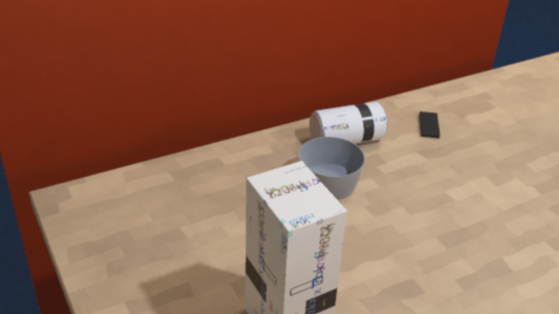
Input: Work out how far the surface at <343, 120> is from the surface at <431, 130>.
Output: 181 mm
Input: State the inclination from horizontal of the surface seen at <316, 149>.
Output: 81 degrees
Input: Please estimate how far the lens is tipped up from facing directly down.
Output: 53 degrees
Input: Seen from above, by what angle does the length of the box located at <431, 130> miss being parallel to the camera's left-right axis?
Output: 84 degrees
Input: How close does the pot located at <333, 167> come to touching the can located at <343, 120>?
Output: 18 mm
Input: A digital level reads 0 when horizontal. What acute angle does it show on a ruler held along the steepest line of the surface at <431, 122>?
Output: 0 degrees
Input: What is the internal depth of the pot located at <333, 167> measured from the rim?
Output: 48 mm
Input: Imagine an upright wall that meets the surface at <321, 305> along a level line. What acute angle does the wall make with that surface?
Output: 0 degrees
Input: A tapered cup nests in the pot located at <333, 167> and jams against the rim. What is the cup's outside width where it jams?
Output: 102 mm
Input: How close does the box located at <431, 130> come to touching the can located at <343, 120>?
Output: 73 mm
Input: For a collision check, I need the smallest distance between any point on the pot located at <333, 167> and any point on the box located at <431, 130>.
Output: 171 mm
